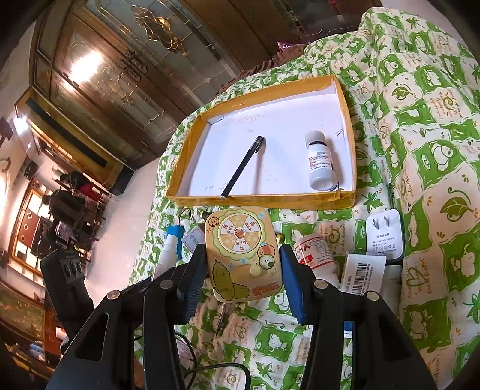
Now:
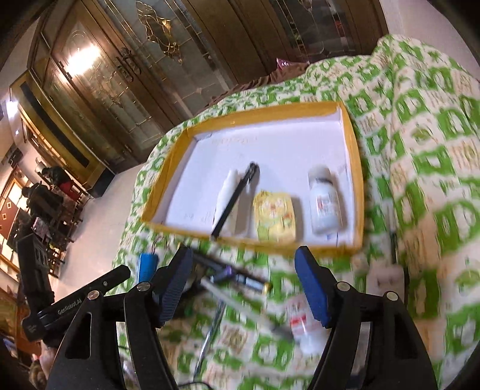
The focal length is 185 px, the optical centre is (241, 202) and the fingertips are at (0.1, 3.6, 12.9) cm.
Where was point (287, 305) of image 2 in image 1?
[296, 248]
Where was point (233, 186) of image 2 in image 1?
[244, 155]
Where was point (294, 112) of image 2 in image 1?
[294, 89]
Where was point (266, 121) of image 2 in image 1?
[270, 100]
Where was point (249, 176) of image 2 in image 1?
[256, 147]
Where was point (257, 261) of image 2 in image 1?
[270, 217]
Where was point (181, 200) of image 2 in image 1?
[200, 176]
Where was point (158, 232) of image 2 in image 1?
[182, 207]
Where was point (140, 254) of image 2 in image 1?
[167, 228]
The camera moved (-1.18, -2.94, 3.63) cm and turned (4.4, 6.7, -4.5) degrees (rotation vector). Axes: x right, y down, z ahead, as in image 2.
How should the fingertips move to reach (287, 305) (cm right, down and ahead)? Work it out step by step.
Same point in image 1: (296, 248)
Lens distortion: too large to triangulate
Depth by eye ≈ 14.6 cm
Right of the camera ≈ 4.2 cm
Down from the camera ≈ 9.4 cm
Offset = (right, down, depth) - fingertips = (4.2, 9.4, 14.6) - (0.1, 3.6, 12.9) = (4.1, 5.8, 1.7) cm
Would closing now pinch that exact spot? no
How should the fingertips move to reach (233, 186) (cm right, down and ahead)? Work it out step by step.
Same point in image 1: (244, 155)
Lens distortion: small
Corrected for the turn = (244, 155) rotated by (-4.4, -6.7, 4.5) degrees = (226, 169)
Parallax in y = 169 - 186 = -17 px
Pixels from centre = 169 - 202 = -33 px
Depth = (focal length * move down - pixels from centre * move ahead) / parallax = (185 * (-2.94) - (-33) * 3.63) / (-17) = (-543.9 - (-119.79)) / (-17) = -424.11 / (-17) = 24.9 cm
Right of the camera ≈ -1.0 cm
Down from the camera ≈ -2.3 cm
Offset = (right, down, depth) - fingertips = (-1.0, -2.3, 24.9) - (0.1, 3.6, 12.9) = (-1.1, -5.9, 12.0) cm
Would closing now pinch that exact spot? no
